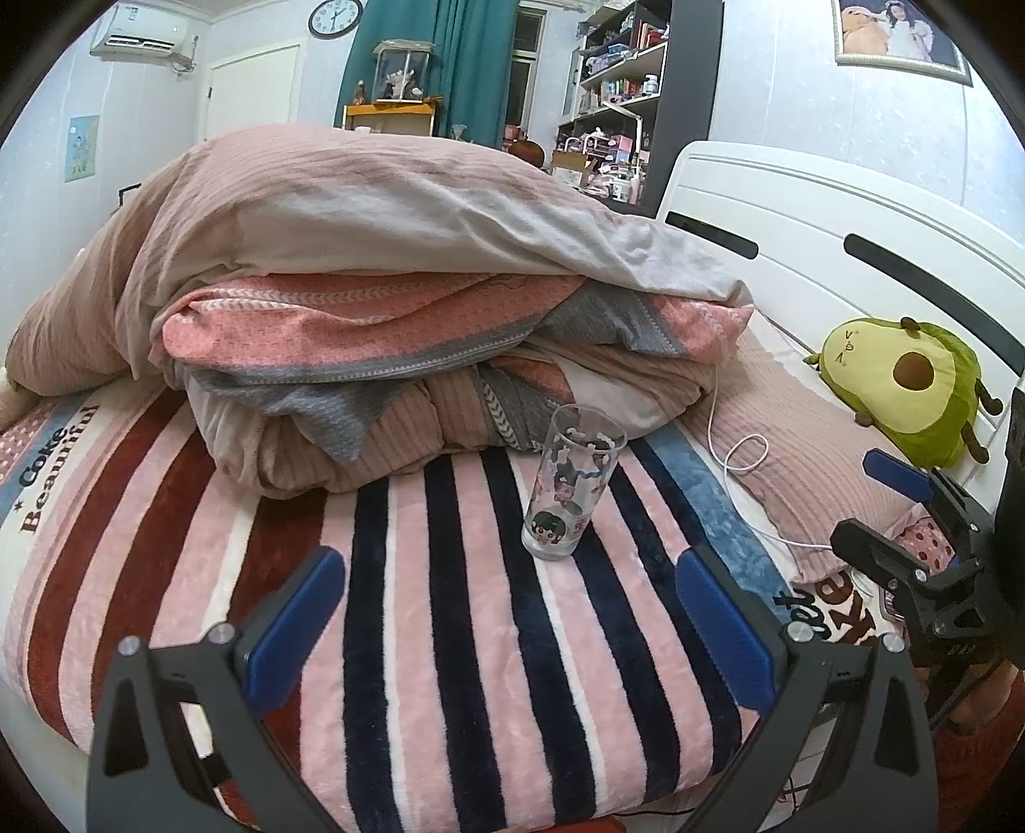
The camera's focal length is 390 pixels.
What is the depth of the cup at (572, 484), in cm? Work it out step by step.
Actual size ≈ 5.6 cm
Endpoints: (538, 470), (600, 497)
Size in pixels = √((600 − 538)² + (497 − 470)²) = 68 px
Distance = focal length × actual size ÷ size in pixels = 390 × 5.6 ÷ 68 = 32.1 cm
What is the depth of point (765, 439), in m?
0.439
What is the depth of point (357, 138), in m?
0.308
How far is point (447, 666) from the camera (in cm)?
25.5
